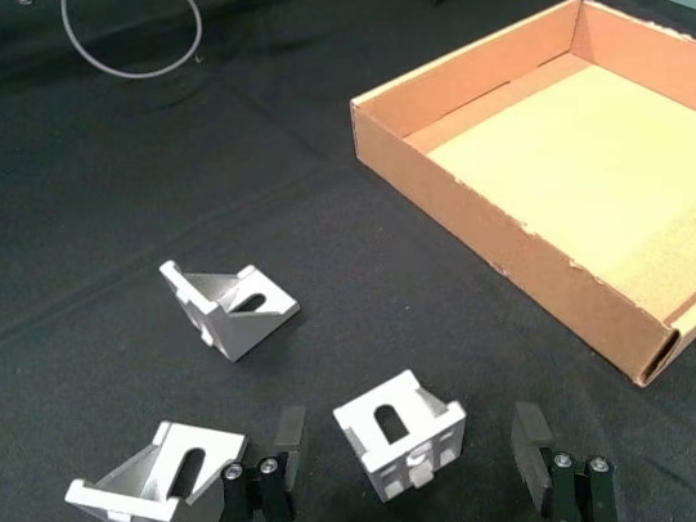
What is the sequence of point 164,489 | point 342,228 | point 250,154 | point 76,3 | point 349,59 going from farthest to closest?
point 76,3 → point 349,59 → point 250,154 → point 342,228 → point 164,489

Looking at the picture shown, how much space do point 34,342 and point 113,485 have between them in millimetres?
107

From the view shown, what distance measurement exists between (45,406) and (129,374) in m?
0.035

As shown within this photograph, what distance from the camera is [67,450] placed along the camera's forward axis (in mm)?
209

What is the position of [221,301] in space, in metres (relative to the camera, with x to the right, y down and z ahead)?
(-0.058, 0.019, 0.237)

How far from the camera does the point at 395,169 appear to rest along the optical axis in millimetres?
280

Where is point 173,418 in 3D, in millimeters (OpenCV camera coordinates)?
(-72, 65, 213)

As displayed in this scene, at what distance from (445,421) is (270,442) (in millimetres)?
82

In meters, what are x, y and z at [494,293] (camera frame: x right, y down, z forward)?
(0.070, 0.016, 0.238)

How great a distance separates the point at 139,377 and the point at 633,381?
0.211 m

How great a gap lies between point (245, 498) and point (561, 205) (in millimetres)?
221

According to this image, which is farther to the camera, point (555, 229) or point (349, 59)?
point (349, 59)

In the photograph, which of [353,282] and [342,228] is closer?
[353,282]

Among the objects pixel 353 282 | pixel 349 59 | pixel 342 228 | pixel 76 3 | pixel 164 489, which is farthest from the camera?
pixel 76 3

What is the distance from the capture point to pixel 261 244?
0.272m

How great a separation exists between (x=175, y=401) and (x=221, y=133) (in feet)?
0.620

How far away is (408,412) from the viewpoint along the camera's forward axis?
6.40 inches

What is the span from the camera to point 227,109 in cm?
35.6

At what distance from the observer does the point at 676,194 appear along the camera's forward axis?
269 millimetres

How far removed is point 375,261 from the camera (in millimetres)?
258

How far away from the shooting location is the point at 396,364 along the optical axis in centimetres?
22.0

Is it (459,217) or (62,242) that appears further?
(62,242)

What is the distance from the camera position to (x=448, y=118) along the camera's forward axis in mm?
328
